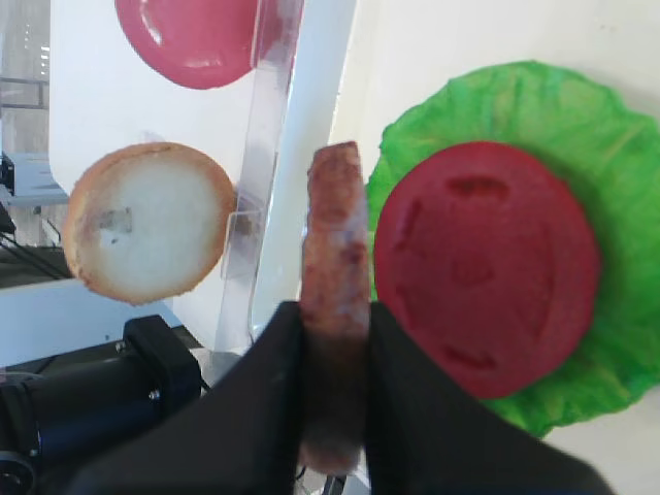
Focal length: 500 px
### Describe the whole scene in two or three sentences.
A brown patty is seen edge-on in the middle of the view, with dark, blurry gripper fingers around its lower part. To its right, a red tomato slice rests on a green lettuce leaf on a pale surface. On the left are a bun half and another red round slice, with black equipment and cables at the lower left.

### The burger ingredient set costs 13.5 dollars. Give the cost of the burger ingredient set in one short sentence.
The burger ingredient set costs 13.5 dollars.

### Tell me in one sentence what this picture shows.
The picture shows a gripper's close-up view of burger ingredients, including a patty, lettuce, red tomato slices and a bun half, on a pale surface.

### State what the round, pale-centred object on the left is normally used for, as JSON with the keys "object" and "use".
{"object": "bun half", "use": "holding the fillings of a burger or sandwich"}

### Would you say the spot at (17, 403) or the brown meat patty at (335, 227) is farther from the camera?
The spot at (17, 403)

